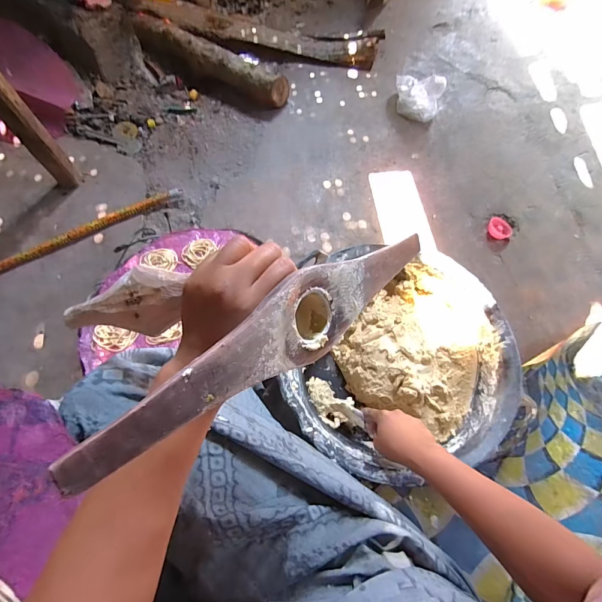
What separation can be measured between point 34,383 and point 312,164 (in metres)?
0.85

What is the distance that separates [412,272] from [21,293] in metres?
0.89

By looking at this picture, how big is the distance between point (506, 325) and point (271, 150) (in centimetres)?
77.0

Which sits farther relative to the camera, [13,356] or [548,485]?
[13,356]

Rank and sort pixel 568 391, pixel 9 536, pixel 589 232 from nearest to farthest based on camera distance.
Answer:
pixel 9 536
pixel 568 391
pixel 589 232

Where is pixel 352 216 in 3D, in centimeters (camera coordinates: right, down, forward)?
(13.7, -22.2, 91.2)

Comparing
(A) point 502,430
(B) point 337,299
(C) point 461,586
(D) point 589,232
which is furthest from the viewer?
(D) point 589,232

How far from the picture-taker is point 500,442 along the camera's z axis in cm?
53.4

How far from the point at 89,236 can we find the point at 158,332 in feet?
2.29

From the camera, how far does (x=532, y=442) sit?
2.261 ft

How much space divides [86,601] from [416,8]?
1.71 meters

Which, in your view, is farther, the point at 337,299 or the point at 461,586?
the point at 461,586

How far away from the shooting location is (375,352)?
659 mm

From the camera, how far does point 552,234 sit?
35.13 inches

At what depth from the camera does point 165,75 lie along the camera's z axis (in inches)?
43.75

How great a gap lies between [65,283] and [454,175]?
3.454ft

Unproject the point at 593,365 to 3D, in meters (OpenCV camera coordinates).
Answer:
(0.658, 0.145, 0.755)

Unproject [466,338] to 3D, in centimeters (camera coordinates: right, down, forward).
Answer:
(32.6, 7.3, 66.8)

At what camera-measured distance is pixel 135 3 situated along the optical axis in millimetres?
1132

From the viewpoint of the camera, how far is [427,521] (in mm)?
633

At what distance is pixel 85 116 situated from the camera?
1054mm

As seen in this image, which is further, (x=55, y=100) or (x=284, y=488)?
(x=55, y=100)

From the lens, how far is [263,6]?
1.26 meters
